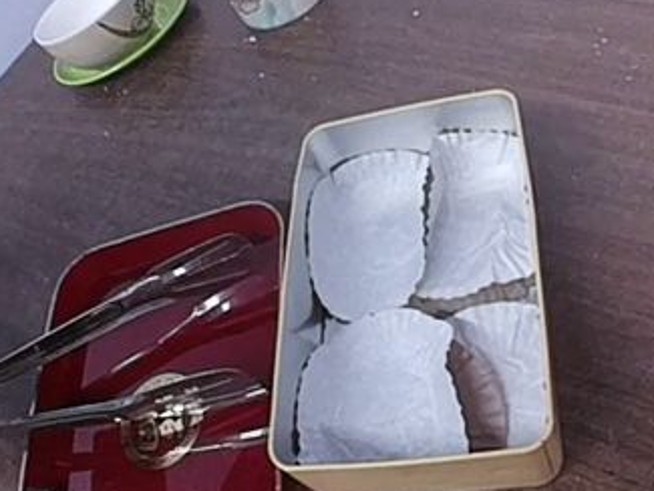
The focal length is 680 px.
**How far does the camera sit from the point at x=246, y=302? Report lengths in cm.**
Roughly 38.0 centimetres.

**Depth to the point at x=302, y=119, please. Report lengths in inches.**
Roughly 18.0 inches.

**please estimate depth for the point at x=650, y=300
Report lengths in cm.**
Roughly 29.2 centimetres.

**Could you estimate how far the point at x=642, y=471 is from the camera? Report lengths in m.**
Roughly 0.250 metres.

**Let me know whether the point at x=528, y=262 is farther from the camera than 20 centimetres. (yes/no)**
Yes.

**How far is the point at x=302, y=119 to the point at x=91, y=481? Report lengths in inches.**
Roughly 10.4 inches.

